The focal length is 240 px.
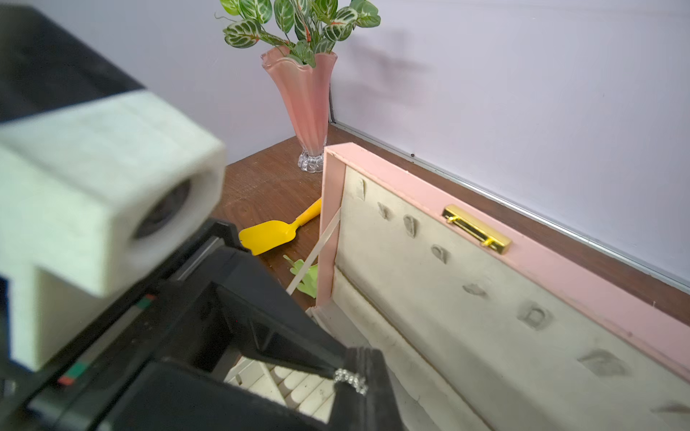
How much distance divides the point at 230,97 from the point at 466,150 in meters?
0.570

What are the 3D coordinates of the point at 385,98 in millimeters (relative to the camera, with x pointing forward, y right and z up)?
(615, 105, 277)

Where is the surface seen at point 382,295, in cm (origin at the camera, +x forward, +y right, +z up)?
(21.5, 3.5, -6.7)

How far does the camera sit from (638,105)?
1.005ft

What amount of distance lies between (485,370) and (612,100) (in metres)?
0.406

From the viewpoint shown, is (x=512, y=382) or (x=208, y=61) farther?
(x=208, y=61)

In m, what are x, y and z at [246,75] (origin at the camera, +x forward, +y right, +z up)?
(0.613, -0.241, 0.323)

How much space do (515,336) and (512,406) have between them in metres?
0.056

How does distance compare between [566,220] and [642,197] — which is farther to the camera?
[566,220]

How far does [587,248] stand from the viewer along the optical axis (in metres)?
0.401

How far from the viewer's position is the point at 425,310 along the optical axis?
0.185 metres

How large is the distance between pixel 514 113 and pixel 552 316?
42.2 centimetres

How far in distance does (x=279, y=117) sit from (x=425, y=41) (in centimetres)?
43.0

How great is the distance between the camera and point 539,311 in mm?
119

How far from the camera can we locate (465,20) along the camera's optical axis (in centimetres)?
41.1

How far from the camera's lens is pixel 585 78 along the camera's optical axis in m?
0.333

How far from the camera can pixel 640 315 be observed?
94 millimetres

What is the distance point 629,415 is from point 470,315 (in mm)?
74

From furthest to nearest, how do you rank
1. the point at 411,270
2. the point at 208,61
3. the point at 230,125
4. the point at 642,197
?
the point at 230,125, the point at 208,61, the point at 642,197, the point at 411,270

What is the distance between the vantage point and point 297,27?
0.424 m

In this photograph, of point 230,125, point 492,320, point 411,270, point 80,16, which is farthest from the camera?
point 230,125

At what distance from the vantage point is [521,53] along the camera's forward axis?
37.4cm

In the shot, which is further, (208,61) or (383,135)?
(383,135)
